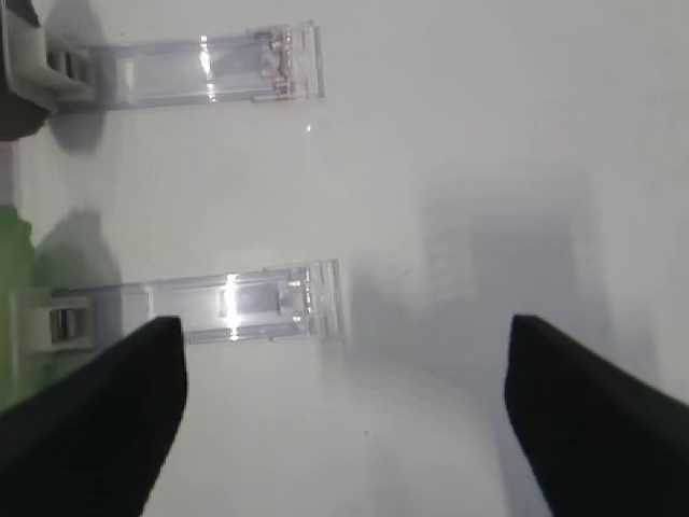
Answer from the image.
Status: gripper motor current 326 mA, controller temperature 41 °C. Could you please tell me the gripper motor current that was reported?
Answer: It is 326 mA.
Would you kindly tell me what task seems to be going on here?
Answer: The gripper seems to be approaching a pale surface with clear plastic pieces on it, though the exact task isn't clear.
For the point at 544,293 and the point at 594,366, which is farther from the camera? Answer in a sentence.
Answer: In this photo, of the point at 544,293 and the point at 594,366, the more distant one is the point at 544,293.
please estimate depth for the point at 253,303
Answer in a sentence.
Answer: From where the picture was taken, the point at 253,303 is about 27.4 cm away.
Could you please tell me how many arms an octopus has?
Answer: An octopus has eight arms.
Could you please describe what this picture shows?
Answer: Two clear plastic strip-like pieces with pale fittings at their left ends rest on a shiny whitish surface, with a green object at the left edge and two dark gripper fingers at the bottom.
